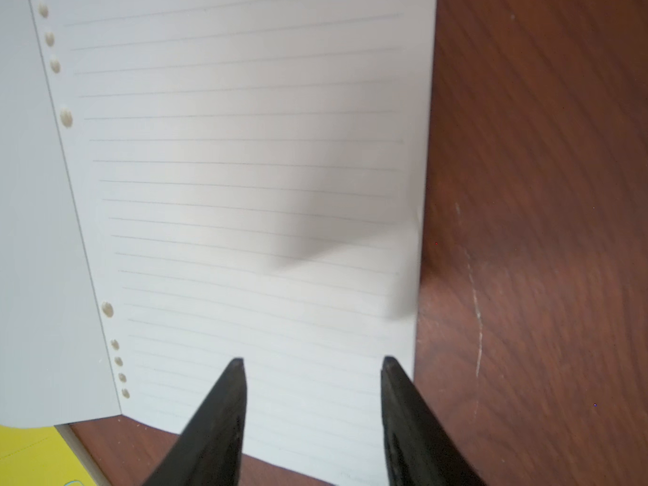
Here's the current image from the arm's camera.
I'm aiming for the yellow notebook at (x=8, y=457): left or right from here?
left
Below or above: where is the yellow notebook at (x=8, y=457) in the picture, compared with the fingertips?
below
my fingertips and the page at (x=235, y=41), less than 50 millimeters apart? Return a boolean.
false
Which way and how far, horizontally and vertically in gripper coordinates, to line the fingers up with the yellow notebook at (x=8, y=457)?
22.1 centimeters to the left; 16.4 centimeters down
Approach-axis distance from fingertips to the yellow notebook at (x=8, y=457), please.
roughly 6.0 centimeters
